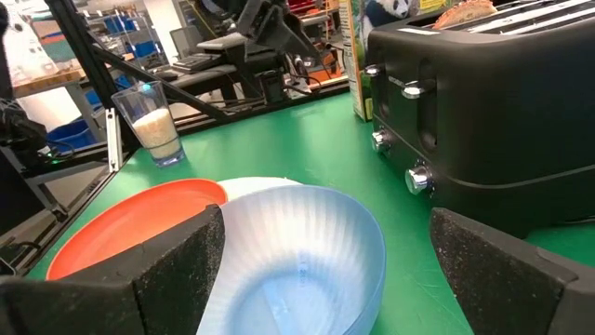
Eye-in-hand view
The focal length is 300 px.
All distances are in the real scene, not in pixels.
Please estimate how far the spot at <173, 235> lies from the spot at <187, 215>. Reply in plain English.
approx 335 millimetres
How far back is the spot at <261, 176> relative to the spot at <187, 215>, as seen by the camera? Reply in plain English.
Approximately 65 millimetres.
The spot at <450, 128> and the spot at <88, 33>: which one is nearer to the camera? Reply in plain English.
The spot at <450, 128> is closest.
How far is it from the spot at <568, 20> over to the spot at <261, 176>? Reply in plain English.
Just about 367 millimetres.
